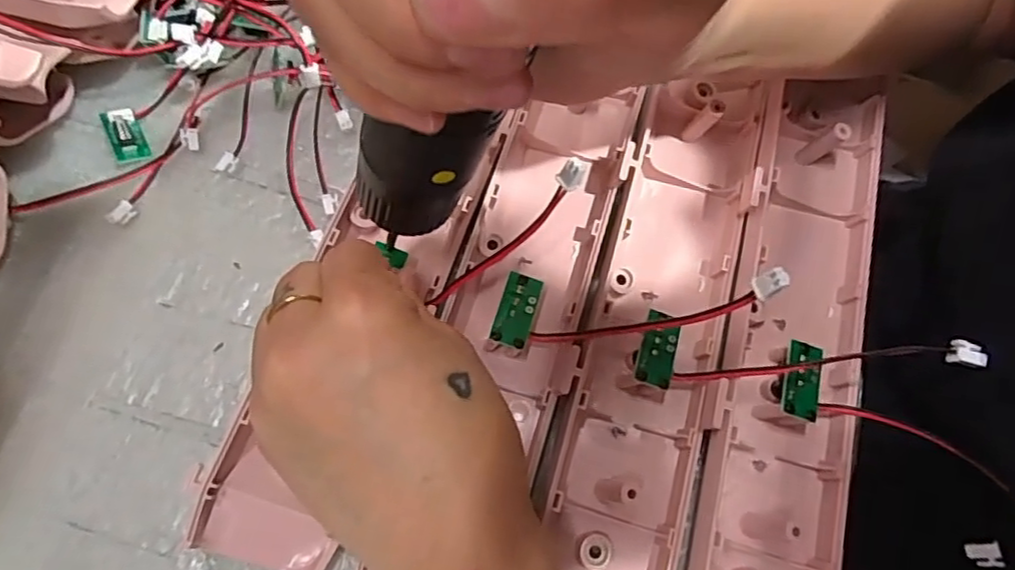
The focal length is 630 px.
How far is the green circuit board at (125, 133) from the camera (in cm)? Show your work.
Opposite edges: (115, 109), (135, 162)
Actual span ≈ 2.6 cm
Span in the image = √((135 - 115)² + (162 - 109)²) = 57 px
Distance from the camera = focal length × actual span / span in the image = 630 × 2.6 / 57 = 28.7 cm
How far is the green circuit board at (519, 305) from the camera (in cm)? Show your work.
Opposite edges: (528, 276), (505, 346)
Actual span ≈ 2.9 cm
Span in the image = √((528 - 505)² + (346 - 276)²) = 74 px
Distance from the camera = focal length × actual span / span in the image = 630 × 2.9 / 74 = 24.7 cm
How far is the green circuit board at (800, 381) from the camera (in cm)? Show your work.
Opposite edges: (805, 343), (797, 417)
Actual span ≈ 2.8 cm
Span in the image = √((805 - 797)² + (417 - 343)²) = 74 px
Distance from the camera = focal length × actual span / span in the image = 630 × 2.8 / 74 = 23.8 cm
